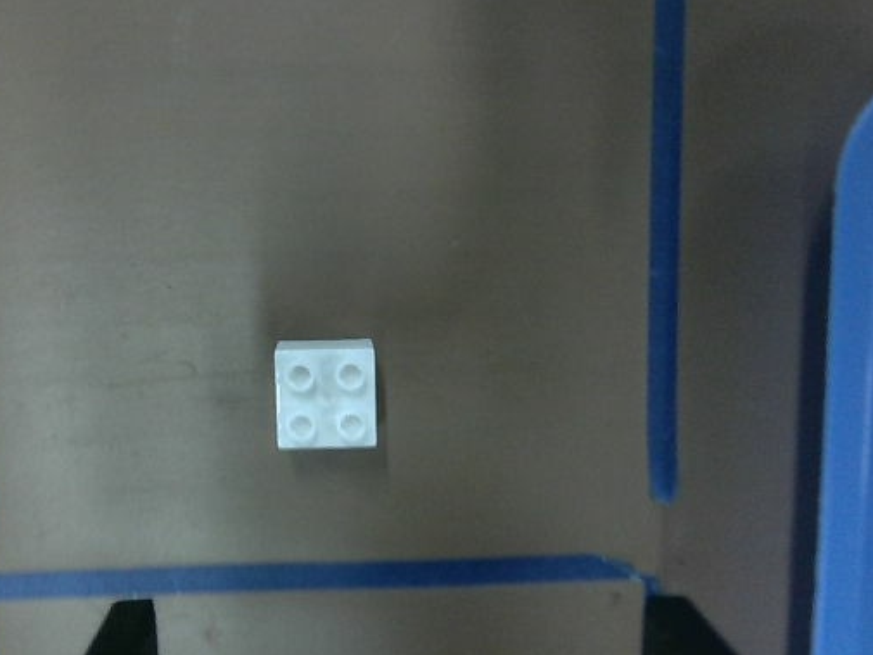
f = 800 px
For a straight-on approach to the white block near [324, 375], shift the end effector 1.9 centimeters to the left and 2.9 centimeters up.
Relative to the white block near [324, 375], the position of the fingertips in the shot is lower.
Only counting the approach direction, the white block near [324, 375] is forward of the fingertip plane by 9.8 centimeters.
